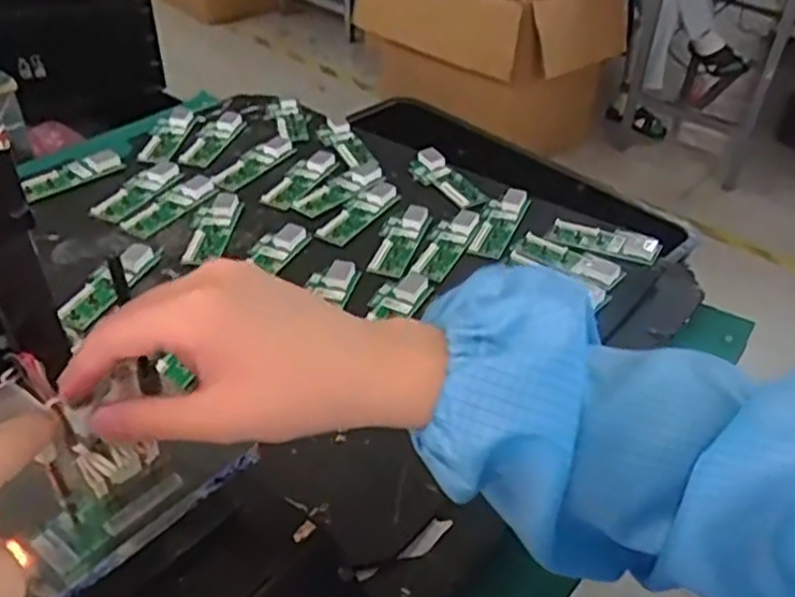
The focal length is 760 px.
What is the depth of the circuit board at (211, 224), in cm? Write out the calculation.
Endpoints: (226, 192), (196, 266)
True size ≈ 7.1 cm
Apparent size = √((226 − 196)² + (266 − 192)²) = 80 px
Distance = focal length × true size / apparent size = 760 × 7.1 / 80 = 67.5 cm
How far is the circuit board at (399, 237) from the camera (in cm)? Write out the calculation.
Endpoints: (415, 204), (382, 276)
True size ≈ 7.0 cm
Apparent size = √((415 − 382)² + (276 − 204)²) = 79 px
Distance = focal length × true size / apparent size = 760 × 7.0 / 79 = 67.3 cm
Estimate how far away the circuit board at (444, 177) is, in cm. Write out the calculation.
Endpoints: (418, 152), (477, 206)
True size ≈ 8.0 cm
Apparent size = √((477 − 418)² + (206 − 152)²) = 80 px
Distance = focal length × true size / apparent size = 760 × 8.0 / 80 = 76.0 cm
